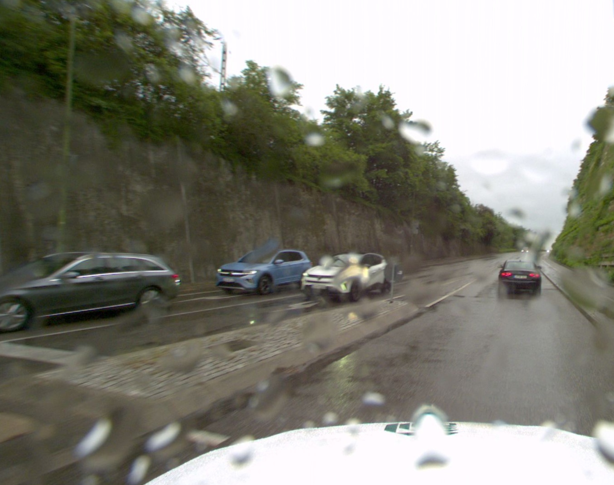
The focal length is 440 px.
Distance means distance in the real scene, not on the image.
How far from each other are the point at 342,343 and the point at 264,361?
208 centimetres

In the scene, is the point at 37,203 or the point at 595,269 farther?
the point at 595,269

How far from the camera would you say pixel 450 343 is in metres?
7.38

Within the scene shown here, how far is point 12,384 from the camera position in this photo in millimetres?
5548

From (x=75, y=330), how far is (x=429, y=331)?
6.77 m

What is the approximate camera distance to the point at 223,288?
16.2 m

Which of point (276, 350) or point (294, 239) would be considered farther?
point (294, 239)

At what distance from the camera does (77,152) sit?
15.6 m

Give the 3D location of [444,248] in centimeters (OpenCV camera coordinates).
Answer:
(1637, 65, 5014)

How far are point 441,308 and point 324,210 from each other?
16374 millimetres

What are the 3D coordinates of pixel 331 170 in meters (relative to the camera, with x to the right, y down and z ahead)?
(1.80, -4.56, 28.73)

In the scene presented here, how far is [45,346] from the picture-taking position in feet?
27.1

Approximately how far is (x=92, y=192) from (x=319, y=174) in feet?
47.7

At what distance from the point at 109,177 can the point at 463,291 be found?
12951 mm

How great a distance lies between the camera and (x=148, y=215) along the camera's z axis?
1720cm

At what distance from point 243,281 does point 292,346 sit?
9.19 m

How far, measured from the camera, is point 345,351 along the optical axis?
23.0ft

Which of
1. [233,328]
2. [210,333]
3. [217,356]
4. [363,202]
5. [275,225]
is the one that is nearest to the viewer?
[217,356]

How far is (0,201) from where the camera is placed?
13.6 metres

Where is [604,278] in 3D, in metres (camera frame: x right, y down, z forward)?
(16.28, 1.93, 21.08)

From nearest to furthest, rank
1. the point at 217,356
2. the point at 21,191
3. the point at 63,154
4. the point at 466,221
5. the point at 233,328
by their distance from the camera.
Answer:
the point at 217,356, the point at 233,328, the point at 21,191, the point at 63,154, the point at 466,221

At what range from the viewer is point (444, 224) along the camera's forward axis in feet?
157

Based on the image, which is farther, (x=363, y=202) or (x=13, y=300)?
(x=363, y=202)
